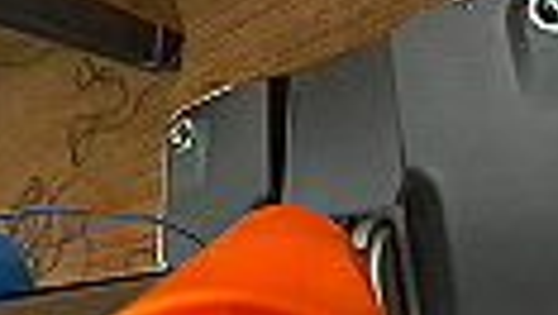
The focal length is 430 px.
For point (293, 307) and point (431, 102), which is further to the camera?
point (431, 102)

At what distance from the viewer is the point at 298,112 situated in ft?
2.120

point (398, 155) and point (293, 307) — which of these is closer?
point (293, 307)

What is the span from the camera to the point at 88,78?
1.152m

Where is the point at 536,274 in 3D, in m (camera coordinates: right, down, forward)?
(0.231, 0.105, 0.370)

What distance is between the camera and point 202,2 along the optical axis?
982mm

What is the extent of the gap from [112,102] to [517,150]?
0.943 m

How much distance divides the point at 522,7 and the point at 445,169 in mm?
182

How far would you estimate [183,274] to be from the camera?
0.113 meters

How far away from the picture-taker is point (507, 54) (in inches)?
16.69

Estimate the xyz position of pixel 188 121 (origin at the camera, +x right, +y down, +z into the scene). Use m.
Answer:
(-0.144, -0.058, 0.708)

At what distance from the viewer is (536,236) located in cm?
37.6

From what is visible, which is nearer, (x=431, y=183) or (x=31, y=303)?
(x=31, y=303)

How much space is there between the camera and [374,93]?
0.564m

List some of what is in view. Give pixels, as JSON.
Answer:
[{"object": "orange bowl", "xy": [255, 307]}]

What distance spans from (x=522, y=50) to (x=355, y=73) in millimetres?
230

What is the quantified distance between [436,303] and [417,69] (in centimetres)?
25.4

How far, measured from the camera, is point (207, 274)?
10.8cm
